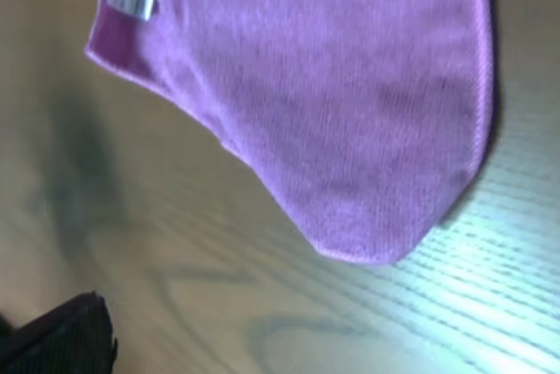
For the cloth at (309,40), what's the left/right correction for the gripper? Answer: left 0.014 m
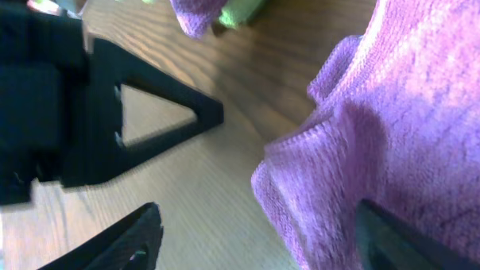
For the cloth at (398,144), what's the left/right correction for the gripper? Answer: right 0.069 m
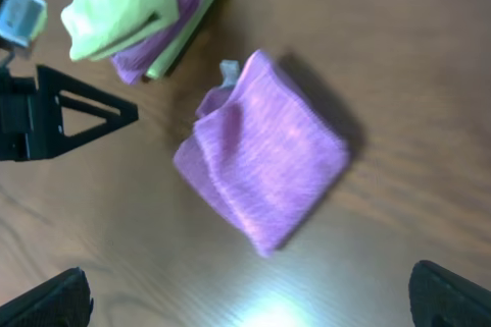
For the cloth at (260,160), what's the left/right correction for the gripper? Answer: right 0.017 m
